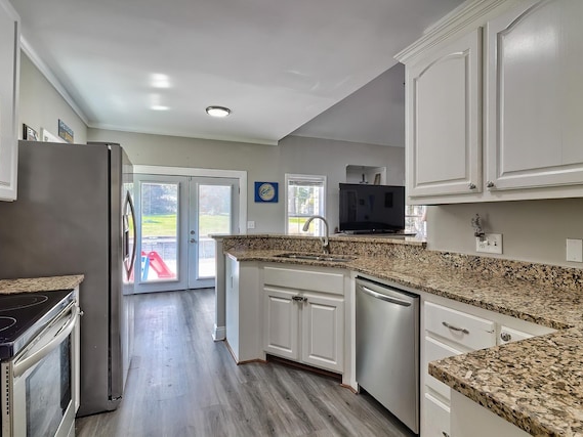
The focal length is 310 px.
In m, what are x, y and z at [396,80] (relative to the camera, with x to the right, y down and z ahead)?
(1.23, -1.62, 3.63)

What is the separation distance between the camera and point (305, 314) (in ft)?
7.69

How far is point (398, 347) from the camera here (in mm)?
1699

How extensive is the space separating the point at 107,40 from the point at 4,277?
178 centimetres

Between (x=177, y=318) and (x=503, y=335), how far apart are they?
3.45 m

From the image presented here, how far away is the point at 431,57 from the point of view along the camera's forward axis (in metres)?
1.85

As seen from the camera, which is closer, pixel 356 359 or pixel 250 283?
pixel 356 359

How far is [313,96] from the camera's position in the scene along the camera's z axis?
11.2 feet

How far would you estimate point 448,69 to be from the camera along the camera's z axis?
1.75 meters

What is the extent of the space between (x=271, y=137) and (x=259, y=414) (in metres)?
4.28

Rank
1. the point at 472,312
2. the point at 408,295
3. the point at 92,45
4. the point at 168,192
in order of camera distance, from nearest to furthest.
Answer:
1. the point at 472,312
2. the point at 408,295
3. the point at 92,45
4. the point at 168,192

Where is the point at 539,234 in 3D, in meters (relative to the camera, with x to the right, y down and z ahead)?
(1.29, 0.08, 1.58)

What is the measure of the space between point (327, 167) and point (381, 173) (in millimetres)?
1363

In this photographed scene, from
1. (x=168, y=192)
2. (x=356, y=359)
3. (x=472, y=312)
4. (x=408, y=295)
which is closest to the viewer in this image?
(x=472, y=312)

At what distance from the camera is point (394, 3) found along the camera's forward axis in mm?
1907

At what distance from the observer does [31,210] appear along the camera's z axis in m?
1.84

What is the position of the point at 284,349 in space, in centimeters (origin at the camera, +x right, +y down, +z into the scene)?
(-5, 103, 247)

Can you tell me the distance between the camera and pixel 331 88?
319cm

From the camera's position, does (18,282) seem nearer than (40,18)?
Yes

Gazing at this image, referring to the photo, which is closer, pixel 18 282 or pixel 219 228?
pixel 18 282

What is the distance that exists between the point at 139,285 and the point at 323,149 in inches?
153

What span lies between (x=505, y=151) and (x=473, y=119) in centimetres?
26

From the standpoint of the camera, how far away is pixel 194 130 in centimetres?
494
